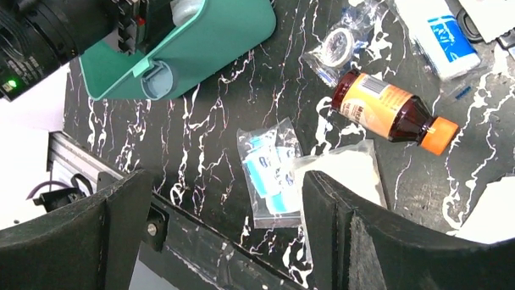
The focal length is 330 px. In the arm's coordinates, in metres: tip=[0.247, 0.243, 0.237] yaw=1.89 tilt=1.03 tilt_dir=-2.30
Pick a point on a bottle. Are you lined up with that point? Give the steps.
Bottle: at (391, 112)
Spot straight below the gripper: (375, 149)
Offset right in the image ≈ 0.024 m
Offset up in the image ≈ 0.033 m
Image right, in the arm's axes = (cos(yaw), sin(yaw)) = (cos(1.89), sin(1.89)) = (-0.314, 0.949)
Image up, in the arm's axes = (-sin(yaw), cos(yaw)) = (-0.949, -0.314)
Move = offset right · image right + offset up · image up = 0.024 · (-0.314, 0.949) + 0.033 · (-0.949, -0.314) = (-0.039, 0.012) m
Target = tip + move = (0.247, 0.243) + (-0.039, 0.012) = (0.208, 0.255) m
Length of the move = √((-0.039)² + 0.012²) = 0.041 m
Lined up (within 0.02 m)? 0.041 ≥ 0.02, so no
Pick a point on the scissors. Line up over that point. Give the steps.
Scissors: at (476, 37)
Spot straight below the gripper: (375, 149)
Offset right in the image ≈ 0.078 m
Offset up in the image ≈ 0.093 m
Image right, in the arm's axes = (cos(yaw), sin(yaw)) = (cos(1.89), sin(1.89)) = (-0.314, 0.949)
Image up, in the arm's axes = (-sin(yaw), cos(yaw)) = (-0.949, -0.314)
Move = offset right · image right + offset up · image up = 0.078 · (-0.314, 0.949) + 0.093 · (-0.949, -0.314) = (-0.113, 0.045) m
Target = tip + move = (0.247, 0.243) + (-0.113, 0.045) = (0.134, 0.288) m
Length of the move = √((-0.113)² + 0.045²) = 0.122 m
Lined up already (within 0.02 m)? 0.122 ≥ 0.02, so no
